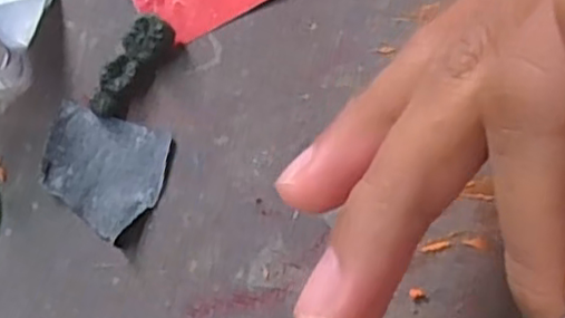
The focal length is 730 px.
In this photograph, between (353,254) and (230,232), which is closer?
(353,254)

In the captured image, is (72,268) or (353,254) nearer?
(353,254)

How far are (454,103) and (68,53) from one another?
0.354ft

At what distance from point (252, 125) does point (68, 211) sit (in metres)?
0.05

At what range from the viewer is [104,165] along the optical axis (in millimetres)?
175

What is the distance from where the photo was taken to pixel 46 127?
0.18 meters

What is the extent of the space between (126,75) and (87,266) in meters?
0.04

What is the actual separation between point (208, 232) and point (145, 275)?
0.055 feet

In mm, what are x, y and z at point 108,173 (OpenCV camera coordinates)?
(-41, 3, 175)

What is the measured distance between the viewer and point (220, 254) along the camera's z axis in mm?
168

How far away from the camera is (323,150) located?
12.6cm

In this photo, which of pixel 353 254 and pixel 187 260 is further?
pixel 187 260

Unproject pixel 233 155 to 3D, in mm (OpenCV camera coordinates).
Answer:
(-11, -1, 173)

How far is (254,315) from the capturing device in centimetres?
16.4

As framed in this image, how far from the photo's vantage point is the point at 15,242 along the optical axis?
0.569ft

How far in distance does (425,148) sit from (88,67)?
0.10 m

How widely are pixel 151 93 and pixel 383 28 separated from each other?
59 mm

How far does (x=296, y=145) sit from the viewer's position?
0.568 ft

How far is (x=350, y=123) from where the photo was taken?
0.13 metres

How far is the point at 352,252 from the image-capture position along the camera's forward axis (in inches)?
4.48

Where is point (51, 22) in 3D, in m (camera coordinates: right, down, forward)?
(-0.058, -0.035, 0.188)
